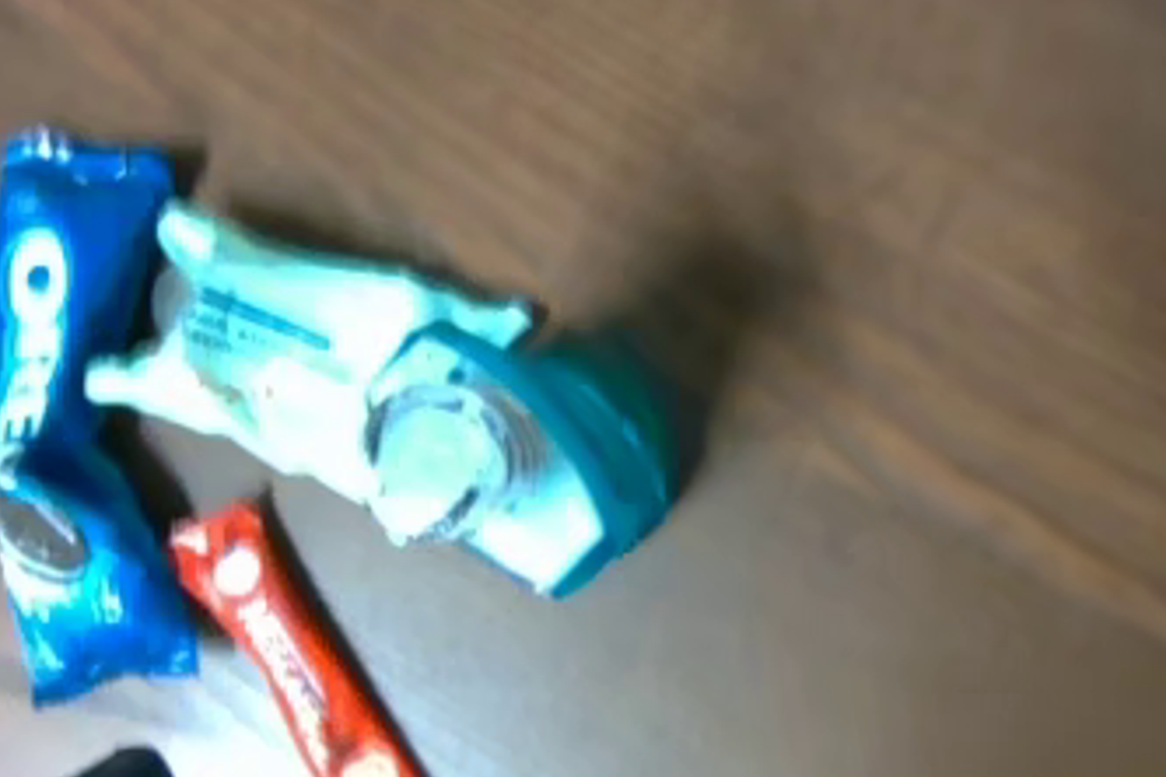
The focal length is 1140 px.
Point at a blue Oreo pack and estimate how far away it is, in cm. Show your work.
Position in the image: (92, 589)
Endpoints: (61, 133), (87, 692)
Apparent span = sqrt((87 - 61)^2 + (692 - 133)^2) = 560 px
Physical span: about 19.1 cm
Distance = focal length * physical span / apparent span = 1140 * 19.1 / 560 = 38.9 cm
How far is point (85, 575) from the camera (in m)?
0.367
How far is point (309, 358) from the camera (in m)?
0.370
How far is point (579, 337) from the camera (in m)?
0.392
